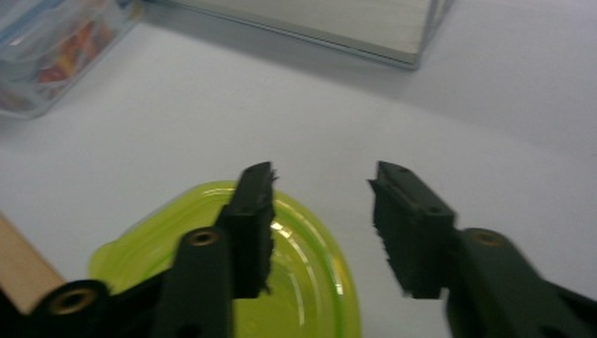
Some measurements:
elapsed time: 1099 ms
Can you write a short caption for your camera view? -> A robot gripper reaches down near a bright lime-green plastic item.
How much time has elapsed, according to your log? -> 1099 ms
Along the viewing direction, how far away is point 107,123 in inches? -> 10.6
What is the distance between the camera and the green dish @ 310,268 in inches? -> 7.1
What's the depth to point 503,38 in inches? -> 10.6
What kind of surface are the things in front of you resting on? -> They are resting on a plain, smooth white surface.
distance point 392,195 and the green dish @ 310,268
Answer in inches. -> 4.3
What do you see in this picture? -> My open black gripper is over a white surface, with a shiny yellow-green plastic item below it, a clear container at the upper left and part of a pale, flat-bottomed object at the top.
